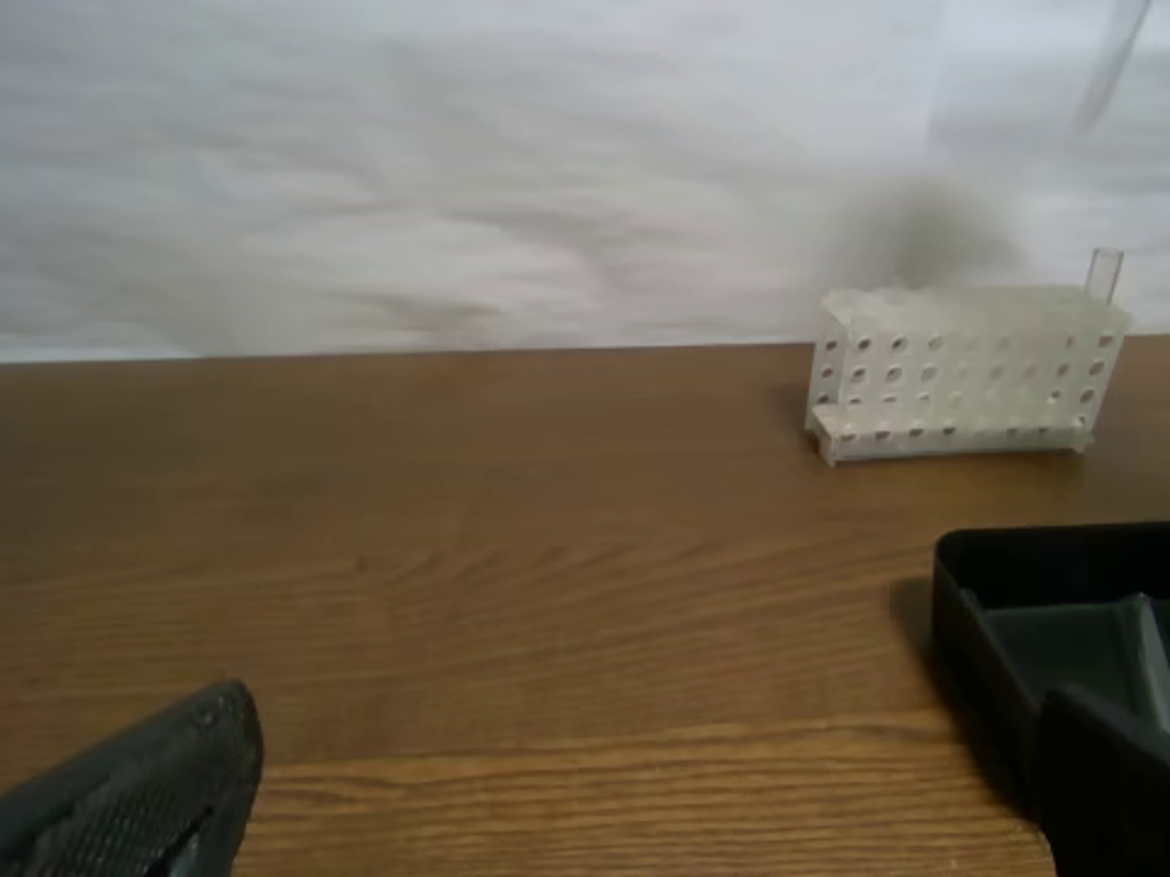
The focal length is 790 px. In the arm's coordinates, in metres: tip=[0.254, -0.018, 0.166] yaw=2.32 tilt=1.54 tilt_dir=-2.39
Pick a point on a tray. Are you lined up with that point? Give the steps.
Tray: at (1166, 658)
Where the gripper would land if lowered straight down: below the picture
Offset right in the picture ≈ 0.225 m
Offset up in the picture ≈ 0.208 m
Picture right, in the arm's axes = (cos(yaw), sin(yaw)) = (cos(2.32), sin(2.32)) = (-0.681, 0.732)
Picture up, in the arm's axes = (-sin(yaw), cos(yaw)) = (-0.732, -0.681)
Move = offset right × picture right + offset up × picture up = 0.225 × (-0.681, 0.732) + 0.208 × (-0.732, -0.681) = (-0.305, 0.023) m
New position = tip + move = (0.254, -0.018) + (-0.305, 0.023) = (-0.051, 0.005) m
Length of the move = √((-0.305)² + 0.023²) = 0.306 m
Lined up (within 0.02 m)? 0.306 ≥ 0.02, so no
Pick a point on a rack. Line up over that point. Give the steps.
Rack: at (964, 378)
Where the gripper would land if lowered straight down: below the picture
Offset right in the picture ≈ 0.174 m
Offset up in the picture ≈ 0.383 m
Picture right, in the arm's axes = (cos(yaw), sin(yaw)) = (cos(2.32), sin(2.32)) = (-0.681, 0.732)
Picture up, in the arm's axes = (-sin(yaw), cos(yaw)) = (-0.732, -0.681)
Move = offset right × picture right + offset up × picture up = 0.174 × (-0.681, 0.732) + 0.383 × (-0.732, -0.681) = (-0.399, -0.133) m
New position = tip + move = (0.254, -0.018) + (-0.399, -0.133) = (-0.145, -0.151) m
Length of the move = √((-0.399)² + (-0.133)²) = 0.421 m
Lined up to begin with (within 0.02 m)? 0.421 ≥ 0.02, so no
